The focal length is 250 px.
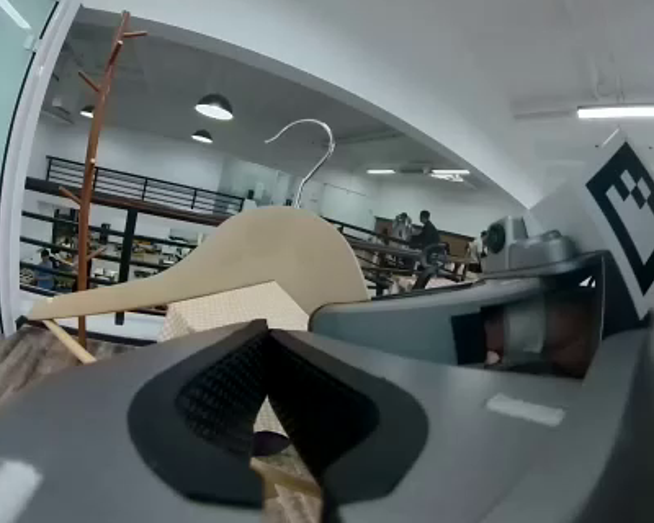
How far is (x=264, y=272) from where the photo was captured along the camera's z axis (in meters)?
0.143

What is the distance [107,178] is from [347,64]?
753.0cm

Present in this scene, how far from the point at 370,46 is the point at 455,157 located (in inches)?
71.25

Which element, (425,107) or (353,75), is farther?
(425,107)

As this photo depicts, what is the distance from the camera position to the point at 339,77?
1.694 metres

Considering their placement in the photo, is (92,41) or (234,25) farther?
(92,41)

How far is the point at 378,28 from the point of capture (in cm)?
172.6

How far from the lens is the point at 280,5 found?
1241 millimetres

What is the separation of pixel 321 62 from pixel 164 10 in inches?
49.36

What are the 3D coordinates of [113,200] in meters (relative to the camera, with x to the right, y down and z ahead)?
(-1.341, -0.337, 1.158)

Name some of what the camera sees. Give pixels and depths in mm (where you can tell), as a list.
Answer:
- brown coat rack (89, 169): 538 mm
- pale wooden clothes hanger (254, 257)

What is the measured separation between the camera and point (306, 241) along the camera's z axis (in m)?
0.146

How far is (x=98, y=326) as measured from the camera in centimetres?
131.8

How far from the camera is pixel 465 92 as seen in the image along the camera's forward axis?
2.700 m

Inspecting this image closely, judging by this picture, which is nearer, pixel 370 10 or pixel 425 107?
pixel 370 10

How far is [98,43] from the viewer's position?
2100mm

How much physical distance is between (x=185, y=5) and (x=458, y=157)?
332.4 centimetres

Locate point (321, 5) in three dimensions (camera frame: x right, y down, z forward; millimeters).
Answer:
(82, -2091, 1393)
